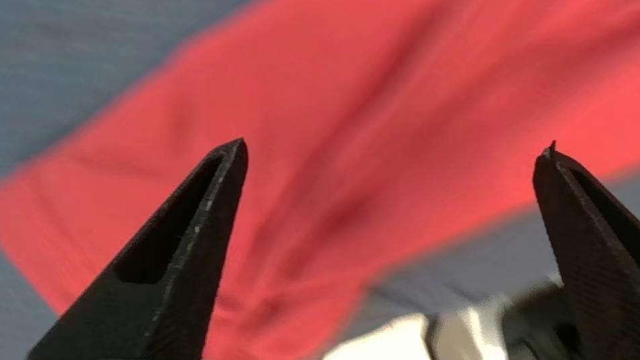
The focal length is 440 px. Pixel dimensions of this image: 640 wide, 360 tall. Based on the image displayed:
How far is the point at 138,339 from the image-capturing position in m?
0.068

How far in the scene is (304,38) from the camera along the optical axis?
0.150 m

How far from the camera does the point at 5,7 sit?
15.7cm

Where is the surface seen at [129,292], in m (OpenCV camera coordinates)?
(-0.032, 0.019, 0.076)

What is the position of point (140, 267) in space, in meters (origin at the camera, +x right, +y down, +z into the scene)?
(-0.033, 0.016, 0.084)

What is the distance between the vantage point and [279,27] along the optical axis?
14.9cm

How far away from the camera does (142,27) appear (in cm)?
15.4

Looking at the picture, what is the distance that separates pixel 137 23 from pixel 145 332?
0.119 meters

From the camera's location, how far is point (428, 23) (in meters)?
0.147

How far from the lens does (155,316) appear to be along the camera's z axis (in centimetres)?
7.2

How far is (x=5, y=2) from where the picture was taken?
0.515 feet

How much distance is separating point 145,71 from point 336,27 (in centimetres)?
6.7

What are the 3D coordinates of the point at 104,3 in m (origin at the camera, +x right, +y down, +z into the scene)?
(-0.073, -0.060, 0.154)

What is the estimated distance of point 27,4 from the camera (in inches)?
6.16
